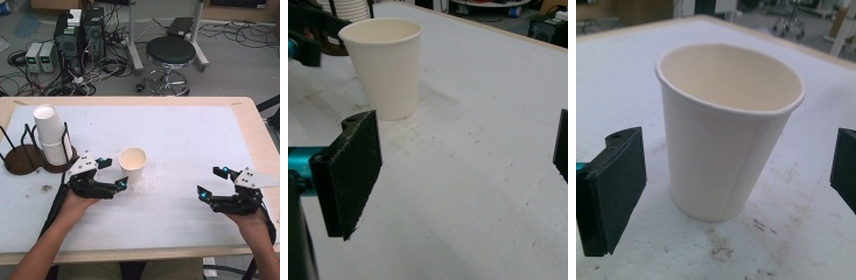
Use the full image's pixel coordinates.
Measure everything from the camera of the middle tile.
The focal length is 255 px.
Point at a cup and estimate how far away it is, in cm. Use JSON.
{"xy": [383, 65], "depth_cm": 23.2}
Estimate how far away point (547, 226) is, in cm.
18.6
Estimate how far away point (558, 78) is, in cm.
35.4
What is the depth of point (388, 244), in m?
0.176
